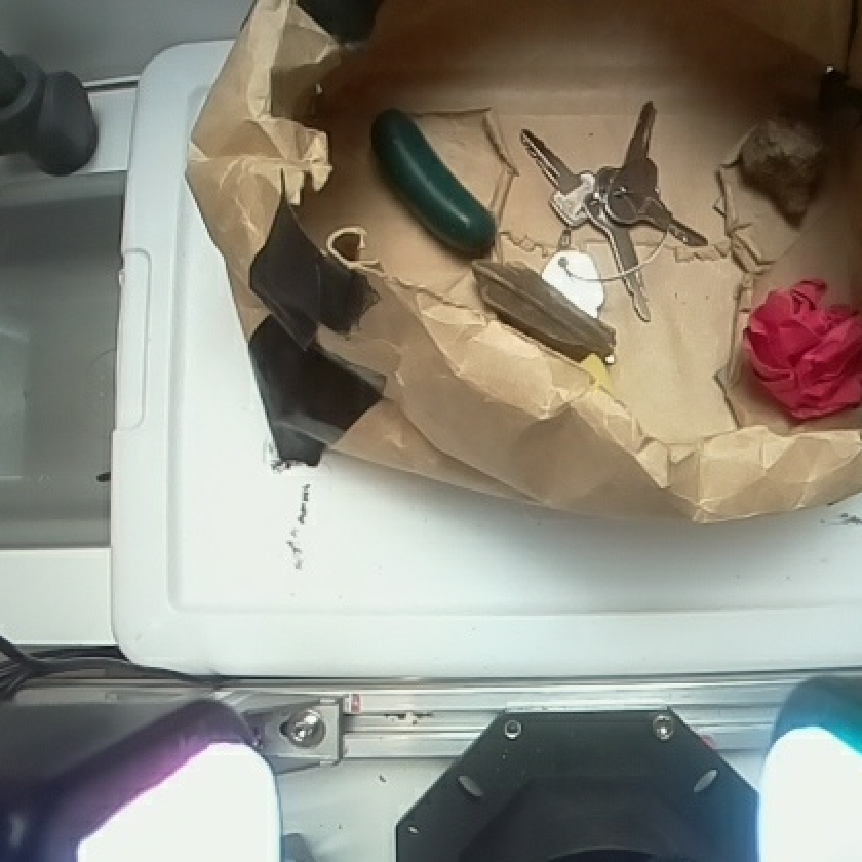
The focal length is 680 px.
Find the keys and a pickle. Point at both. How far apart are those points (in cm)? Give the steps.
Keys: pixel (608, 202), depth ≈ 29.6 cm
Pickle: pixel (434, 181), depth ≈ 27.8 cm
Offset across the image ≈ 7.6 cm
Depth offset = 29.6 − 27.8 = 1.8 cm
Total distance = √(offset across the image² + depth offset²) = √(7.6² + 1.8²) = 7.8 cm
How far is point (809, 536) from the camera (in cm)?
28.4
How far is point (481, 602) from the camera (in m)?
0.284
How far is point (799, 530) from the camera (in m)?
0.284
